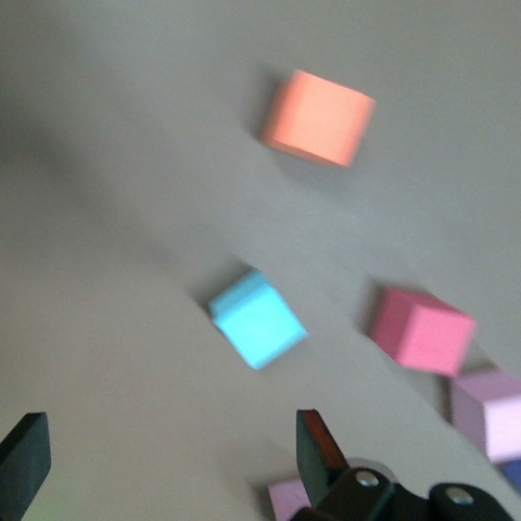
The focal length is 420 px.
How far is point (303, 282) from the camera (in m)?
0.442
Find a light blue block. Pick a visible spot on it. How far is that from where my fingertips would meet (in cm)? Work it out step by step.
Where the fingertips would meet: at (173, 415), depth ≈ 16.4 cm
Light blue block: at (257, 319), depth ≈ 38.6 cm
Ahead = object depth - fingertip depth = 38.6 - 16.4 = 22.2 cm
Right of the fingertips ≈ 6.3 cm
Down from the fingertips ≈ -0.7 cm
Straight-line distance = sqrt(ahead^2 + right^2 + down^2) = sqrt(22.2^2 + 6.3^2 + (-0.7)^2) = 23.1 cm
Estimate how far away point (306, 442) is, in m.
0.132
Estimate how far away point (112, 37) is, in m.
0.385
